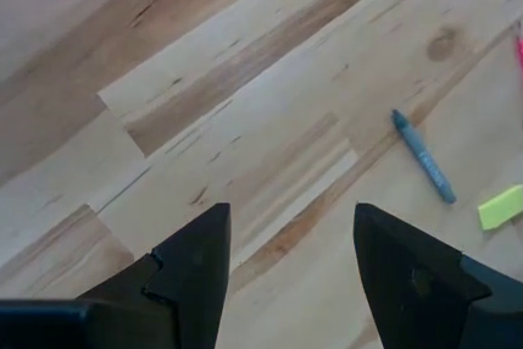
### If the grey crayon stays put and the green eraser is nudged so they touch, which way is the green eraser nudged, right or left, as the camera sees it?
Left

### Which way, right or left, should you tell someone standing behind the camera and facing the same way to turn so the green eraser is straight ahead?
Right

### Which side of the image is free of the grey crayon, left or right?
Left

